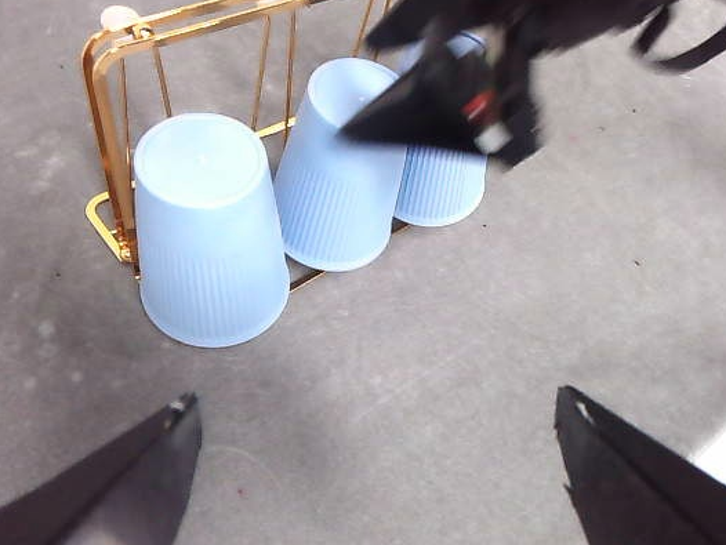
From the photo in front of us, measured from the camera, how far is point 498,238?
1.595 feet

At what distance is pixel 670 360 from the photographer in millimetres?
458

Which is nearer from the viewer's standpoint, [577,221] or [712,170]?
[577,221]

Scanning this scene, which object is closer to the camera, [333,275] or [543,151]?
[333,275]

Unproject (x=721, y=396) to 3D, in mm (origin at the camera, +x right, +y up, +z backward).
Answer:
(258, -90, -450)

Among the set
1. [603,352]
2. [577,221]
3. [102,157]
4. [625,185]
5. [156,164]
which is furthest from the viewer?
[625,185]

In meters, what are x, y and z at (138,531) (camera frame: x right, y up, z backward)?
(-0.034, -0.040, -0.099)

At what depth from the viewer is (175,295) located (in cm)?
32.3

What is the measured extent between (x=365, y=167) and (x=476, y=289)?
16.5 centimetres

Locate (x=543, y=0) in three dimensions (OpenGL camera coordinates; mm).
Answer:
(72, 109, -247)

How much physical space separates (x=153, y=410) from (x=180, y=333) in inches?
2.05

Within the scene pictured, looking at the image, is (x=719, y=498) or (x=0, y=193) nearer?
(x=719, y=498)

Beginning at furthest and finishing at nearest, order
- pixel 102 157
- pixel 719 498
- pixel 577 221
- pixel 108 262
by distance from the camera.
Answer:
pixel 577 221 → pixel 108 262 → pixel 102 157 → pixel 719 498

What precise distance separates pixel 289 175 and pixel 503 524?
9.41 inches

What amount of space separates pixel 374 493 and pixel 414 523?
1.11 inches

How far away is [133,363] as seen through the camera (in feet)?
1.236

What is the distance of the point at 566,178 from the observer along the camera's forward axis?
21.10 inches

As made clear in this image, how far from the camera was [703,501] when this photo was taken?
80mm

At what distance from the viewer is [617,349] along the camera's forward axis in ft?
1.490

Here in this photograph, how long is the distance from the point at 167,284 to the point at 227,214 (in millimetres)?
63

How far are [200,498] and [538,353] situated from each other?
0.785 feet

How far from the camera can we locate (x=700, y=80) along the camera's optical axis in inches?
25.76

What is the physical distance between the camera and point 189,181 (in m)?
0.276
